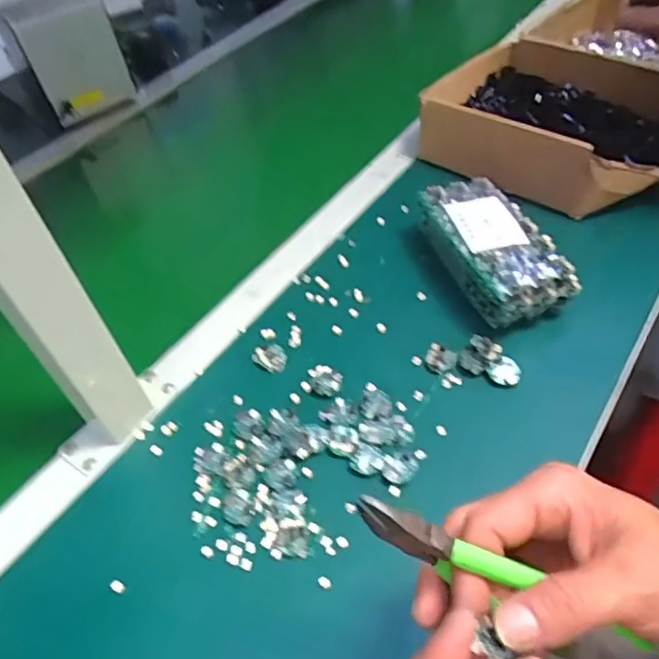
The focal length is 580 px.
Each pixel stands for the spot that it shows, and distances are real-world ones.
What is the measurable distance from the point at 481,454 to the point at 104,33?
0.710 metres

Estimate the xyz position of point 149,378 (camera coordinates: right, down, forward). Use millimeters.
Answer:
(-155, 42, 502)

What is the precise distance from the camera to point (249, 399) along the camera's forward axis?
47.5 centimetres

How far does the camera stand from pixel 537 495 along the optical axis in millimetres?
265

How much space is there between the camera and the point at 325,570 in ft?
1.242

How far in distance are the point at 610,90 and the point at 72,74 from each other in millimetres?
672

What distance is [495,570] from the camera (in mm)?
249

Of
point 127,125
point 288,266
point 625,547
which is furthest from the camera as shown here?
point 127,125

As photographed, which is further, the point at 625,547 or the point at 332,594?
the point at 332,594

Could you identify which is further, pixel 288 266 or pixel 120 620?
pixel 288 266

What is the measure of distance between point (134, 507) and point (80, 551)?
4.4 cm

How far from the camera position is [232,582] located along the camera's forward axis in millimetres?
382

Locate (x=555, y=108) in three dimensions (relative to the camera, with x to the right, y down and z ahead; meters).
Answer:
(0.260, -0.254, 0.670)

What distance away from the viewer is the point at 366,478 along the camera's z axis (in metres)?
0.416

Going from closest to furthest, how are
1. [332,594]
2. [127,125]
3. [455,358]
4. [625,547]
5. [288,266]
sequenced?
[625,547], [332,594], [455,358], [288,266], [127,125]

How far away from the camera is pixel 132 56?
0.931m

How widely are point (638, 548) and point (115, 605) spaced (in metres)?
0.314

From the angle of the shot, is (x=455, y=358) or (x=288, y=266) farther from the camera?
(x=288, y=266)

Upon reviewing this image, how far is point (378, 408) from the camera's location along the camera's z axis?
446 millimetres

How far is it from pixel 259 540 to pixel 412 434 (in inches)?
5.26

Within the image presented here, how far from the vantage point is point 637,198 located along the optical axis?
0.561m

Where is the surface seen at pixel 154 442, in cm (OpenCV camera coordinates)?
(-13.7, 8.9, 45.8)

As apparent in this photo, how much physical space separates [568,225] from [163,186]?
29.27 inches
